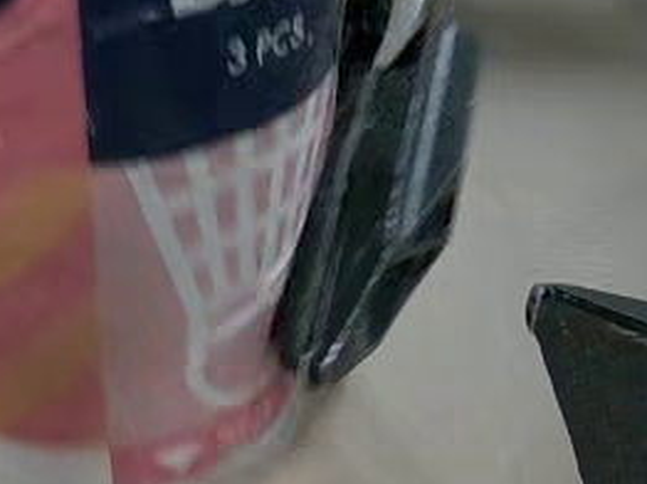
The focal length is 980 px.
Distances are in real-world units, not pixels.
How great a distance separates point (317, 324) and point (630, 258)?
8.3cm

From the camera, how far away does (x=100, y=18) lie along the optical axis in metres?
0.088

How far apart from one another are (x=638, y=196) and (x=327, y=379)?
103 mm

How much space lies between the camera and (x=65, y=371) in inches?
4.34

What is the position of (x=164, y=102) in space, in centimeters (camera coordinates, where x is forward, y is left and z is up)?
(9.5, 1.6, 1.4)

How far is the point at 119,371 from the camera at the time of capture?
0.368 feet

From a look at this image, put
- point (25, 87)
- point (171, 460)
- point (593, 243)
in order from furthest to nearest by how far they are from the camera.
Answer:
point (593, 243) → point (171, 460) → point (25, 87)

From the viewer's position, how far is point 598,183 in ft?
0.669

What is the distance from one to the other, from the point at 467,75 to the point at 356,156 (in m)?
0.025

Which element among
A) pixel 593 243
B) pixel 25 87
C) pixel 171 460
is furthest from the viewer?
pixel 593 243

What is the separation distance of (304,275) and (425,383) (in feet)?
0.131

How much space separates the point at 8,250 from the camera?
0.326 ft

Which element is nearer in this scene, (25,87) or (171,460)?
(25,87)

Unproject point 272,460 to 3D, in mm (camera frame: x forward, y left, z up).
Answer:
(140, 7, -31)

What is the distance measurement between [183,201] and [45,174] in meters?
0.015

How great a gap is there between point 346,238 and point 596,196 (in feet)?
0.292

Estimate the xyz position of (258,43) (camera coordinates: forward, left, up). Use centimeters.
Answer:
(9.8, 0.7, 2.0)

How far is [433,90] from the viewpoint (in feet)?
0.480

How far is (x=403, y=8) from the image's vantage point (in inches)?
5.95

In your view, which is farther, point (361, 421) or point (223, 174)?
point (361, 421)

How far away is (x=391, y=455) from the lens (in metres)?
0.142

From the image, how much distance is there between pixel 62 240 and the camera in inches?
3.91
